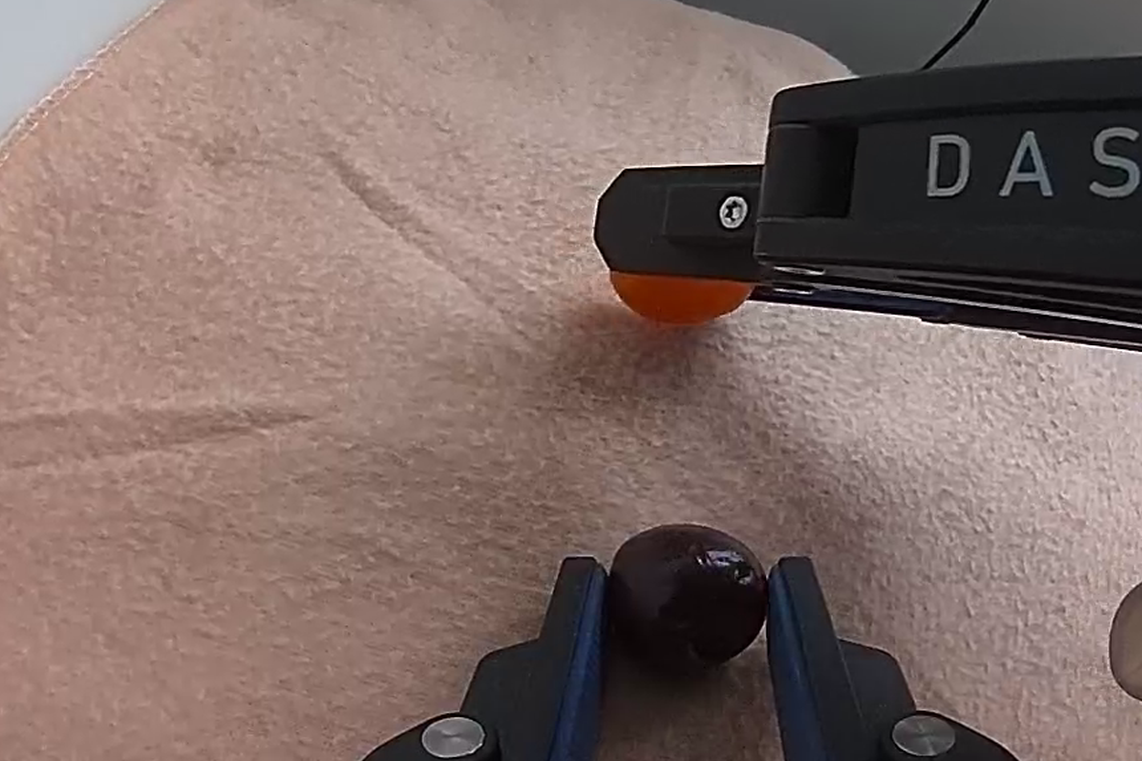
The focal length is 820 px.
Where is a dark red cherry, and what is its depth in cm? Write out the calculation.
Location: (683, 594)
Opposite edges: (687, 523), (687, 676)
Span in the image = 676 - 523 = 153 px
Physical span ≈ 2.3 cm
Distance = focal length * physical span / span in the image = 820 * 2.3 / 153 = 12.3 cm
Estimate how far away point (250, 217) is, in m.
0.143
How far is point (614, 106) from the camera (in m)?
0.211
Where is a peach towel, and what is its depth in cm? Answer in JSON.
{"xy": [174, 311], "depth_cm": 12.4}
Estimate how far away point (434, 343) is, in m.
0.143
